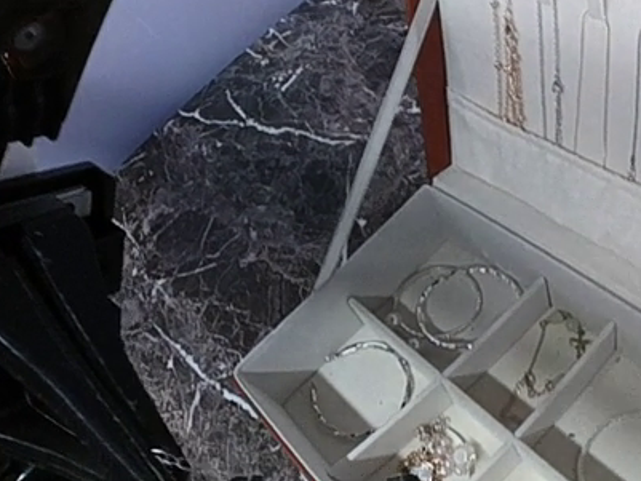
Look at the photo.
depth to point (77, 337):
122 millimeters
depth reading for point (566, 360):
287 millimeters
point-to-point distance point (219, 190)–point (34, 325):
411 millimeters
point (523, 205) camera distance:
294 millimeters
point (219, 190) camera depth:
521 millimeters
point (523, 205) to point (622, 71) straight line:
110 millimeters
